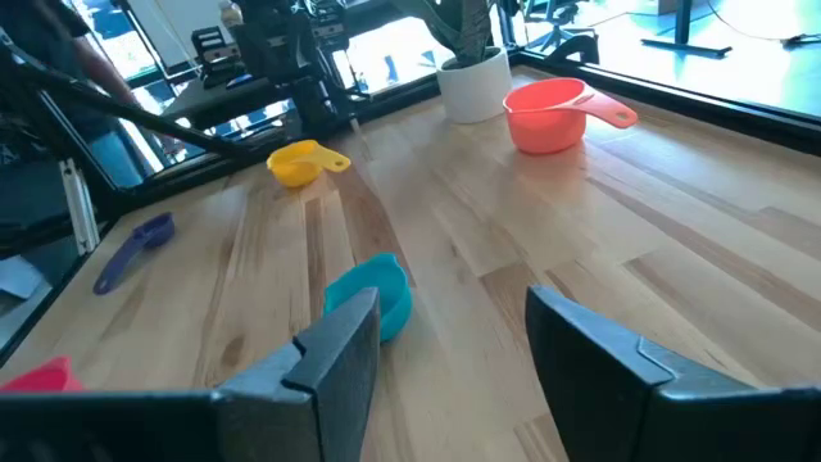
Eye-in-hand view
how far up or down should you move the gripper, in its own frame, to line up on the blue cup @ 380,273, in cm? Move 7.8 centimeters down.
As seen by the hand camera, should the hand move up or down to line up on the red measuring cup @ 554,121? That's a move up.
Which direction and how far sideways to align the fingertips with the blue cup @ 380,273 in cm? It comes to 4.0 centimeters left.
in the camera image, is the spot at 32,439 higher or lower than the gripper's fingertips In the camera image, the spot at 32,439 appears lower than the gripper's fingertips.
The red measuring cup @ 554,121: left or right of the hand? Right, that's it.
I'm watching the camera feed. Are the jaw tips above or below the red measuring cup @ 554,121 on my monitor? In the camera image, the jaw tips are below the red measuring cup @ 554,121.
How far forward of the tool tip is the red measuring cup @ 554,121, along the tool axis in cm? Around 32.5 centimeters to go.
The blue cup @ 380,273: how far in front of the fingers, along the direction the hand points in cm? It's 17.8 centimeters.
